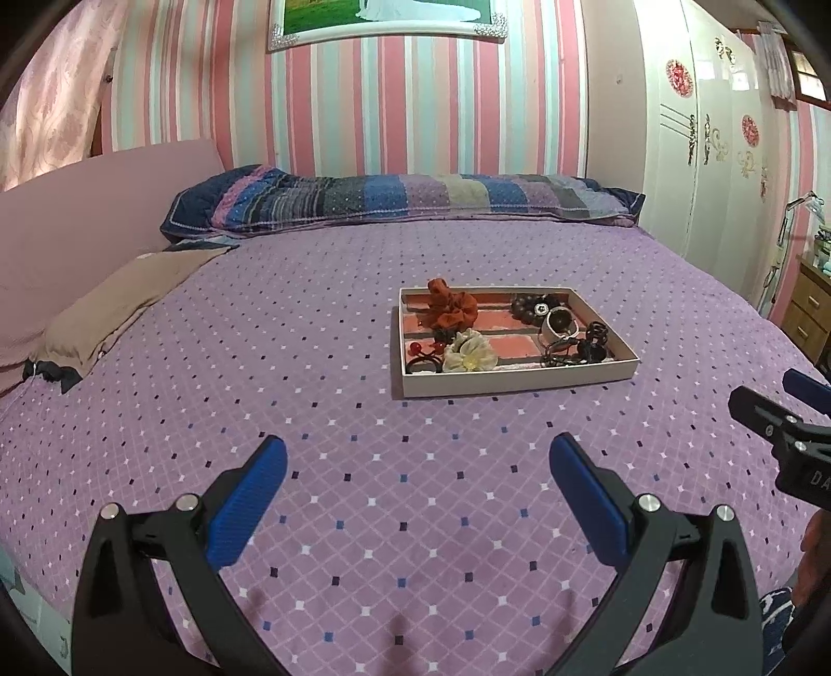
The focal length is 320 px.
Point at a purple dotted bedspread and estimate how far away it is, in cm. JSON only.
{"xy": [419, 541], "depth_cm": 22.6}
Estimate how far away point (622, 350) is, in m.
0.410
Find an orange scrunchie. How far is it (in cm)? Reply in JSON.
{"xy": [451, 311], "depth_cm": 50.4}
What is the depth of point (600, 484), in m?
0.075
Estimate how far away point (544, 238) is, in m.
0.976
